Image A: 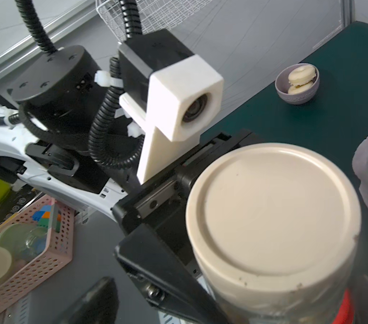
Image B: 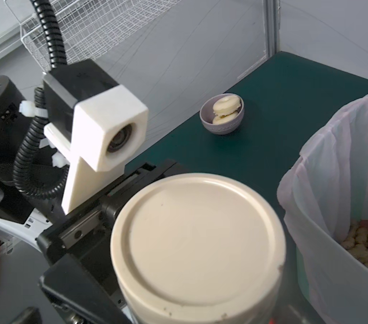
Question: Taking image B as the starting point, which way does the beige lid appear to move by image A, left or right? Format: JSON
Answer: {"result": "right"}

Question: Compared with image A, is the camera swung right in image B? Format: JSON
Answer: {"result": "yes"}

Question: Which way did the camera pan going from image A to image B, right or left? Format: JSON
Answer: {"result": "right"}

